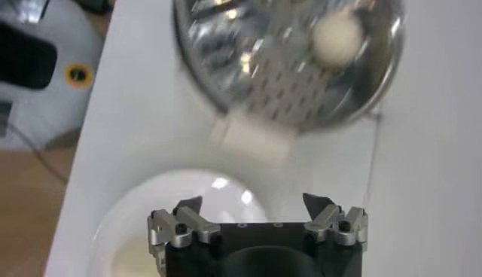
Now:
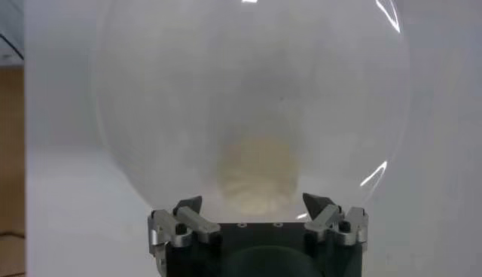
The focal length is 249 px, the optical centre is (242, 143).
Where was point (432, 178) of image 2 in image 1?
out of view
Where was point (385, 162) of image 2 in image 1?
out of view
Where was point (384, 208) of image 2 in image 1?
out of view
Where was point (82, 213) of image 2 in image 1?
out of view
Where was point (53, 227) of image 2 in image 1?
out of view
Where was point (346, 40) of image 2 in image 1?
hidden
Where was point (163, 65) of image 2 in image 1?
[127, 244]
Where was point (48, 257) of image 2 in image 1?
out of view
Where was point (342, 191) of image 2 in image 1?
out of view
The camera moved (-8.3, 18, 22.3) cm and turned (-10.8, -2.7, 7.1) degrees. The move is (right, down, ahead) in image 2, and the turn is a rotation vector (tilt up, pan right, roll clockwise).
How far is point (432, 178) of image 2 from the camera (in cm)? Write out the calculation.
Same point in image 1: out of view, so can't triangulate
Depth by eye ≈ 32.7 cm
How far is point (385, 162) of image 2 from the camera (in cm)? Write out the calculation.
Same point in image 1: out of view, so can't triangulate
Depth by eye ≈ 29.9 cm
